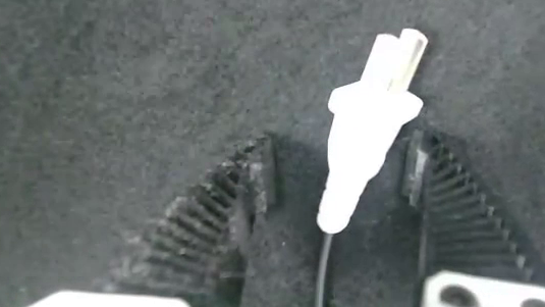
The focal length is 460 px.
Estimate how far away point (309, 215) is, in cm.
12.7
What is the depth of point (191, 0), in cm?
11.0
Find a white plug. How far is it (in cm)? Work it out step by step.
Position in the image: (372, 107)
Endpoints: (328, 104), (391, 144)
Size in the image = sqrt((391 - 328)^2 + (144 - 104)^2) = 75 px
Physical size: about 1.8 cm
Depth = focal length * physical size / size in the image = 460 * 1.8 / 75 = 11.0 cm
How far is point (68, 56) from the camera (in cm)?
11.4
